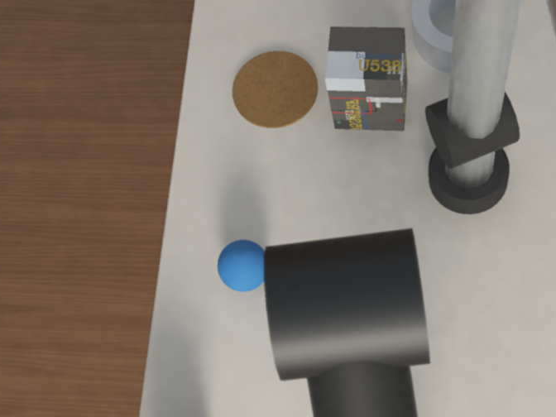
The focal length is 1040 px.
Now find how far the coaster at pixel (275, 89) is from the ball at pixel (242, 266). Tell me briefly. Roughly 0.246 m in a straight line.
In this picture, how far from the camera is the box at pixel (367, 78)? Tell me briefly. The depth is 1.101 m.
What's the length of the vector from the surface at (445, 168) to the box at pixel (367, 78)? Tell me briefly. Somewhere around 0.132 m.
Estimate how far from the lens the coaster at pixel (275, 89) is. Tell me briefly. Somewhere near 1.242 m.
